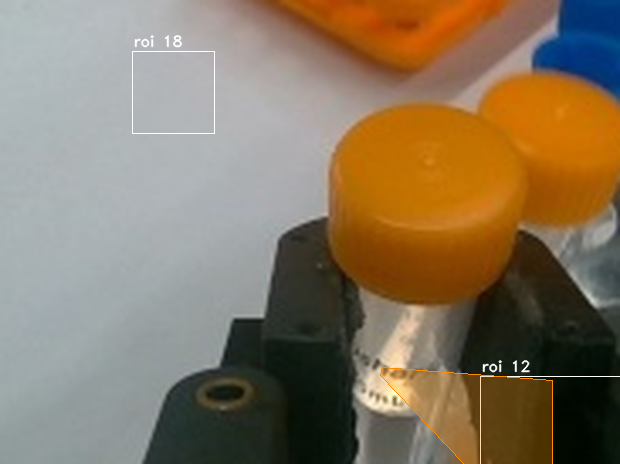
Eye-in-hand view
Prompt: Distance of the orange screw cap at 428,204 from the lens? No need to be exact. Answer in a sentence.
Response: I'd estimate 7 centimeters.

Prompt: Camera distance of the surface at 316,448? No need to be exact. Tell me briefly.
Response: Depth: 8 centimeters.

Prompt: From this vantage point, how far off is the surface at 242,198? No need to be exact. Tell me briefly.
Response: About 26 centimeters.

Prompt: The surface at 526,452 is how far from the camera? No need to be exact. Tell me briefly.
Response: Close to 8 centimeters.

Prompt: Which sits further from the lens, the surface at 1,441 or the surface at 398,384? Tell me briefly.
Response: The surface at 1,441, I'd say.

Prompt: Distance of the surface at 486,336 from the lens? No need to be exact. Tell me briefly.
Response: Estimated at 9 centimeters.

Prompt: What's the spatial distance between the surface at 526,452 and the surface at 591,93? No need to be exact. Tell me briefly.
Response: Straight line: 4 centimeters.

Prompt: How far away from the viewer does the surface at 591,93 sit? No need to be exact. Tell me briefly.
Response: About 8 centimeters.

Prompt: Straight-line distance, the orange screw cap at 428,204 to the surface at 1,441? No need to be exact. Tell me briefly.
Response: Estimated: 18 centimeters.

